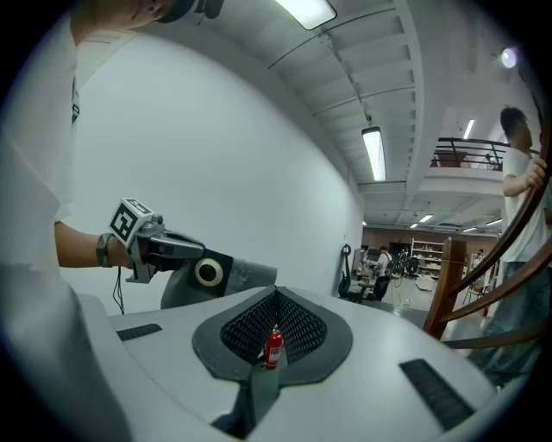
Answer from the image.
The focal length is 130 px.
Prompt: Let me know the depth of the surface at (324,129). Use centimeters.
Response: It's about 143.9 centimeters away.

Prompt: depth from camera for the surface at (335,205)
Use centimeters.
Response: About 169.5 centimeters.

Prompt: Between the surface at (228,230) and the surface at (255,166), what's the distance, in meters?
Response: Just about 0.415 meters.

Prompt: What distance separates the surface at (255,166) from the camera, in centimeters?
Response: Around 75.3 centimeters.

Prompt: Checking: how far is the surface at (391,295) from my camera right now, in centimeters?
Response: Approximately 251.8 centimeters.

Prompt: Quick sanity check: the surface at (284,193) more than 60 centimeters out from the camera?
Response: yes

